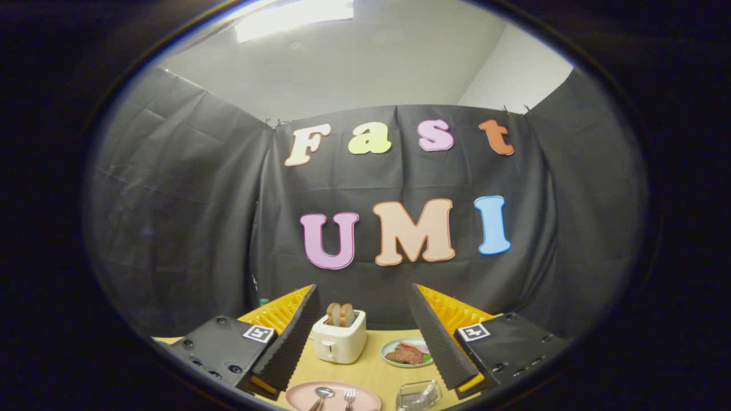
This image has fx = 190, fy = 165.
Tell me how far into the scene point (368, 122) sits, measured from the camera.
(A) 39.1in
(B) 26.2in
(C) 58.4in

A

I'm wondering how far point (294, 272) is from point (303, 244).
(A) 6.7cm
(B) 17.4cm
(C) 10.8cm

B

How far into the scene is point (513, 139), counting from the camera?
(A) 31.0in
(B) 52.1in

A

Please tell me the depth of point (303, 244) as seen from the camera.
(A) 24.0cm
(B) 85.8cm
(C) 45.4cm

B

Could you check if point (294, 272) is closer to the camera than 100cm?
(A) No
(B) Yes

B

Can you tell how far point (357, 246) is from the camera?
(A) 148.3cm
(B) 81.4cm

B

